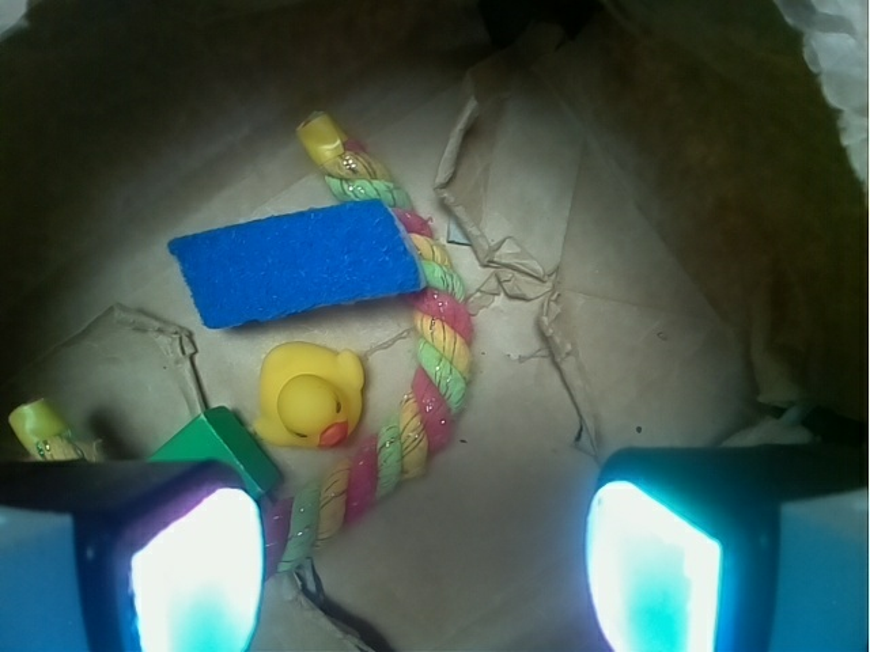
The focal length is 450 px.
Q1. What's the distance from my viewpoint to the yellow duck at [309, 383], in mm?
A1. 126 millimetres

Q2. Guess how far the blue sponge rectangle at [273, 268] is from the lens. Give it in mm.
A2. 124 millimetres

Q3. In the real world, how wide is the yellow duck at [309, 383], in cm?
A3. 3.1 centimetres

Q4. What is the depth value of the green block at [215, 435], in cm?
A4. 12.7 centimetres

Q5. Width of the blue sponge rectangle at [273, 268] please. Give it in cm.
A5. 2.6 centimetres

